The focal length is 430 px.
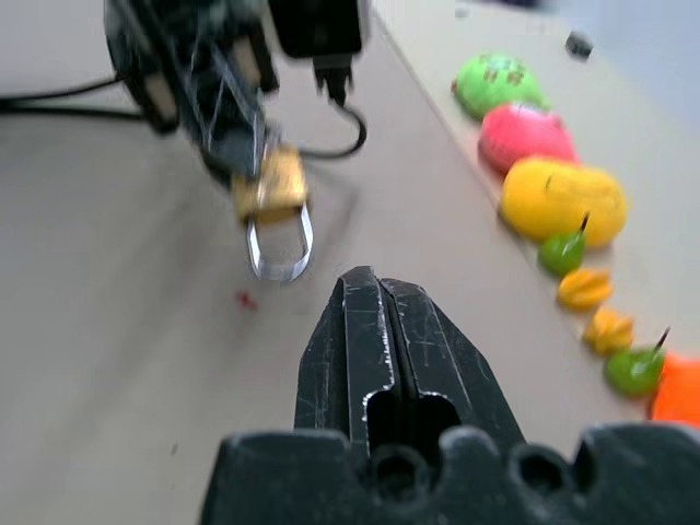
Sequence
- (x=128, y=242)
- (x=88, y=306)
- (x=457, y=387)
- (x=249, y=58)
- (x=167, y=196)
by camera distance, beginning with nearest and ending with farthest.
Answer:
(x=457, y=387), (x=249, y=58), (x=88, y=306), (x=128, y=242), (x=167, y=196)

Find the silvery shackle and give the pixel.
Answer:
(280, 246)

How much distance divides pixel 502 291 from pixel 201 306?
0.657ft

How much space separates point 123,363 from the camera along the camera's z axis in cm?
20.8

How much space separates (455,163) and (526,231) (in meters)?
0.09

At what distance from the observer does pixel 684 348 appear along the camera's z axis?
303 mm

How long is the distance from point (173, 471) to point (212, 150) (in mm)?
137

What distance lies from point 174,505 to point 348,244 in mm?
179

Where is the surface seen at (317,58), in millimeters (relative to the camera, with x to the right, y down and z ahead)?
(-14, -99, 216)

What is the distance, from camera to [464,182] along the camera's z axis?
0.38 meters

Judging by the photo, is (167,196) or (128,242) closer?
(128,242)

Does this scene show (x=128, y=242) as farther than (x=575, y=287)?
No

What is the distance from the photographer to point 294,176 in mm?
145

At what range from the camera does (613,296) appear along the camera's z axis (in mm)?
322

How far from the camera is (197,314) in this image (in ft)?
0.77

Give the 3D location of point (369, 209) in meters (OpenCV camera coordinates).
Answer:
(0.017, -0.035, 0.322)

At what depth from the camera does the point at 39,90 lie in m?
0.31

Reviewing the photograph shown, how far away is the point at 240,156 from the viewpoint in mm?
145
